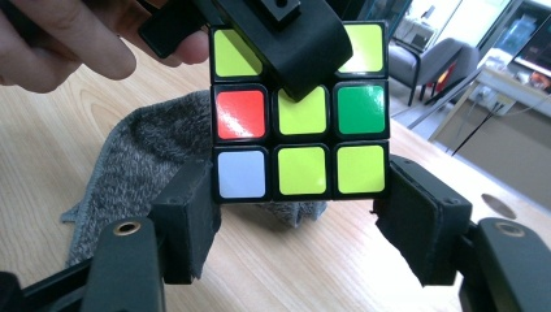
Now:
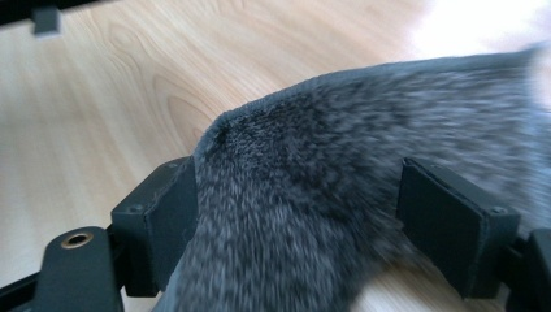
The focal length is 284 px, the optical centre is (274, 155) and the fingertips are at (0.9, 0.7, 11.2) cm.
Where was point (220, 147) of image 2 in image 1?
[132, 130]
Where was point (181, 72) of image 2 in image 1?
[104, 91]
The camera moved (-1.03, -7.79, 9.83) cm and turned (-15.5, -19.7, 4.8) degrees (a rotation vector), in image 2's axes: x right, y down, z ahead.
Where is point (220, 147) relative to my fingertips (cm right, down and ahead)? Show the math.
In image 1: (132, 130)
Lens distortion: small
Corrected for the turn = (132, 130) rotated by (15.5, 19.7, -4.8) degrees = (231, 63)
Disparity in y = 63 - 147 = -84 px
Pixels from centre = 63 - 155 = -92 px
Depth = (focal length * move down - pixels from centre * move ahead) / disparity = (284 * (-7.79) - (-92) * 9.83) / (-84) = (-2212.36 - (-904.36)) / (-84) = -1308 / (-84) = 15.6 cm
Right of the camera = (x - centre x) * depth / focal length = (220 - 274) * 15.6 / 284 = -3.0 cm
Down from the camera = (y - centre y) * depth / focal length = (147 - 155) * 15.6 / 284 = -0.4 cm
From the fingertips = (right, down, depth) - fingertips = (-3.0, -0.4, 15.6) - (0.9, 0.7, 11.2) = (-3.9, -1.1, 4.4) cm
Between the fingers? no
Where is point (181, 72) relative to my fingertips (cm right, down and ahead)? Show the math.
In image 1: (104, 91)
Lens distortion: small
Corrected for the turn = (104, 91) rotated by (15.5, 19.7, -4.8) degrees = (202, 28)
Disparity in y = 28 - 72 = -44 px
Pixels from centre = 28 - 155 = -127 px
Depth = (focal length * move down - pixels from centre * move ahead) / disparity = (284 * (-7.79) - (-127) * 9.83) / (-44) = (-2212.36 - (-1248.41)) / (-44) = -963.95 / (-44) = 21.9 cm
Right of the camera = (x - centre x) * depth / focal length = (181 - 274) * 21.9 / 284 = -7.2 cm
Down from the camera = (y - centre y) * depth / focal length = (72 - 155) * 21.9 / 284 = -6.4 cm
From the fingertips = (right, down, depth) - fingertips = (-7.2, -6.4, 21.9) - (0.9, 0.7, 11.2) = (-8.1, -7.1, 10.7) cm
Between the fingers? no
